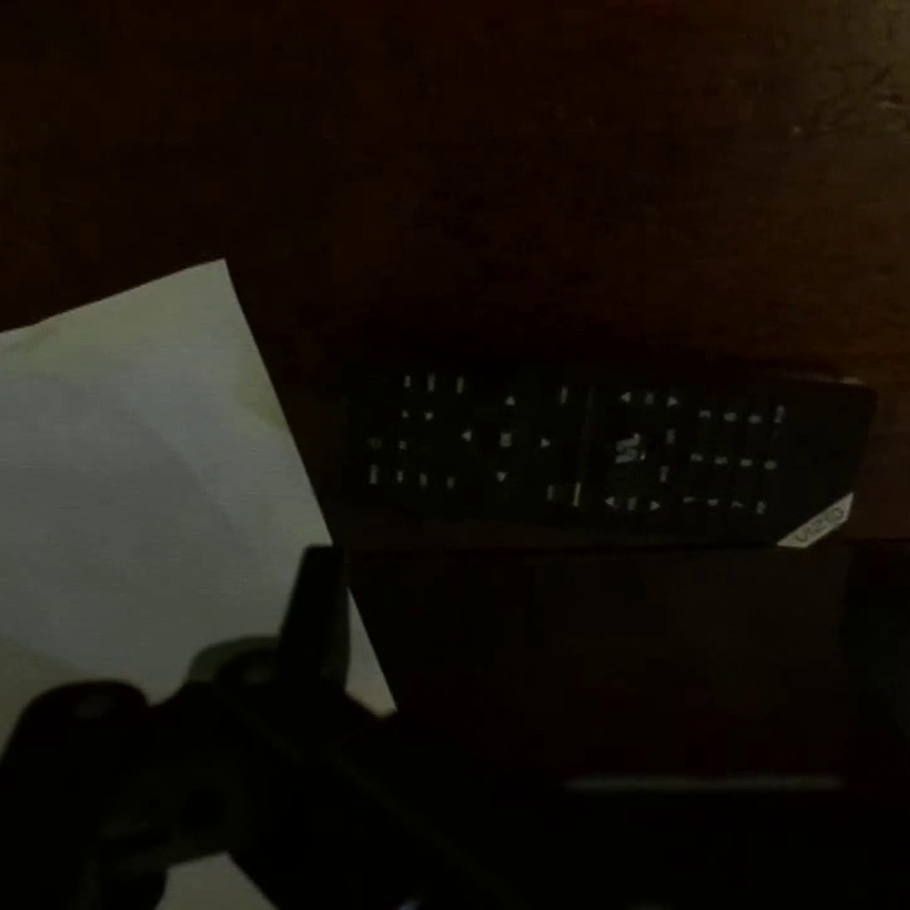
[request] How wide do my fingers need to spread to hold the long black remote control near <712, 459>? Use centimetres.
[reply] 4.7 cm
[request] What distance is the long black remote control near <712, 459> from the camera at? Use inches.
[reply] 11.2 in
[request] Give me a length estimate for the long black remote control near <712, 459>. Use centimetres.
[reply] 15.6 cm
